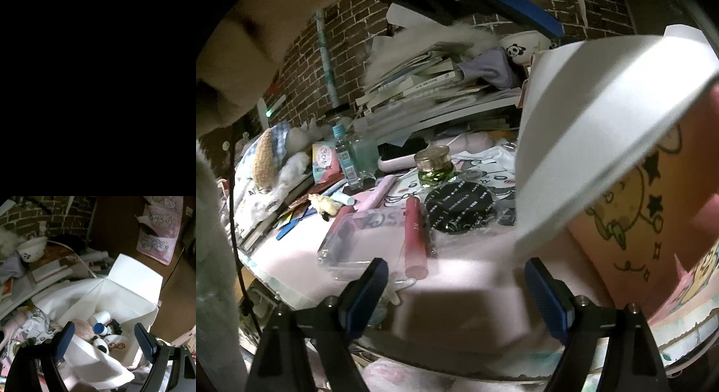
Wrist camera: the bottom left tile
**Question:** Which of the point at [119, 339] and the white jar at [101, 316] is at the front, depth-wise?
a: the point at [119, 339] b: the white jar at [101, 316]
**Answer:** a

**Question:** At what distance from the camera does the point at [132, 279] appear?
a: 37 cm b: 20 cm c: 66 cm
**Answer:** b

**Question:** What is the depth value of the point at [71, 356]?
a: 56 cm b: 11 cm c: 19 cm d: 33 cm
**Answer:** b

